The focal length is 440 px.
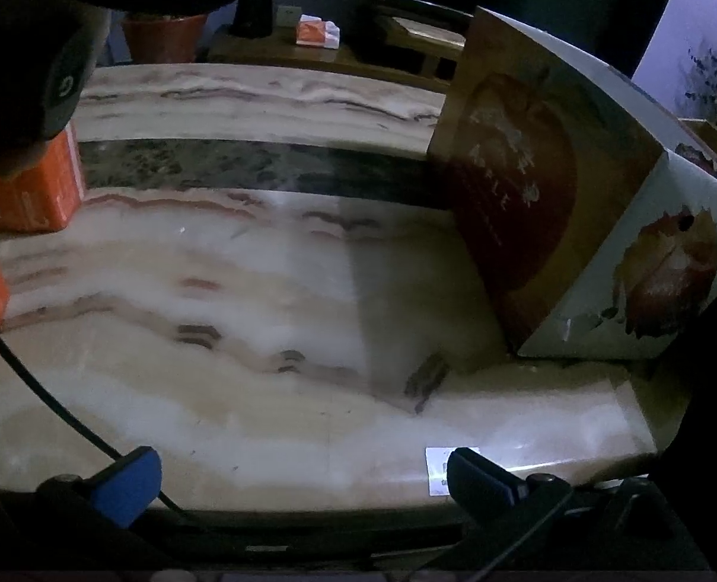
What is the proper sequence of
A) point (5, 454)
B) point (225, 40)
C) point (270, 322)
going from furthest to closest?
1. point (225, 40)
2. point (270, 322)
3. point (5, 454)

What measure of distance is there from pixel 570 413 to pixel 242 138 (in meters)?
0.440

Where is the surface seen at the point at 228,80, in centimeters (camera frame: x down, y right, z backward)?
(-32.7, -18.6, -59.8)

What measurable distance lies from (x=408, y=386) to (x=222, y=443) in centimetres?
13.3

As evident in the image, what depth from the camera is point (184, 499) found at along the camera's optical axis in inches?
8.34

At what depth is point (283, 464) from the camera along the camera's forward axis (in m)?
0.243

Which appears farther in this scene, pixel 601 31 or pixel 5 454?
pixel 601 31

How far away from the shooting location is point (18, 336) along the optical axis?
0.247 meters

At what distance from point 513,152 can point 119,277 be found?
0.336 m

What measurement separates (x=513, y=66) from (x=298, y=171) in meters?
0.243

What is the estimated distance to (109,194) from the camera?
14.51 inches

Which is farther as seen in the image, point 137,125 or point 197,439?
point 137,125

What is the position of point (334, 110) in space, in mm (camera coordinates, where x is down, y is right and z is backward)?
(-254, -27, -581)

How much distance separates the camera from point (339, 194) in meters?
0.438

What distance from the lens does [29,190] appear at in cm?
28.1

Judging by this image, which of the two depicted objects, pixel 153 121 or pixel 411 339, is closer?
pixel 411 339

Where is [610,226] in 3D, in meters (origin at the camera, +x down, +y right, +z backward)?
(-0.045, 0.161, -0.247)

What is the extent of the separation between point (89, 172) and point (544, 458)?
1.624 feet

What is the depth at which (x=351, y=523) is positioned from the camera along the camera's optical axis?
0.239m

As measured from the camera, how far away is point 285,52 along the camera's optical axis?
43.99 inches

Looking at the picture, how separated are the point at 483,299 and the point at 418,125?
1.096 ft

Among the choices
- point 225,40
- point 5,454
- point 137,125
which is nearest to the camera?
point 5,454

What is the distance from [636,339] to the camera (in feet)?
1.133
